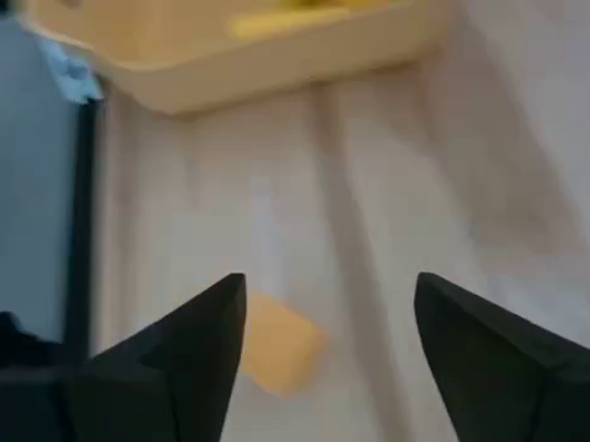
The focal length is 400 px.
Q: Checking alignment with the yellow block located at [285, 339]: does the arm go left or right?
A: left
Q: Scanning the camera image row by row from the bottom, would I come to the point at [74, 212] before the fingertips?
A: no
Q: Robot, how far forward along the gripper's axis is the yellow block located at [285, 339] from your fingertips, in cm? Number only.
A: 4.0
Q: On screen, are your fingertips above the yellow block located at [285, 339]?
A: yes
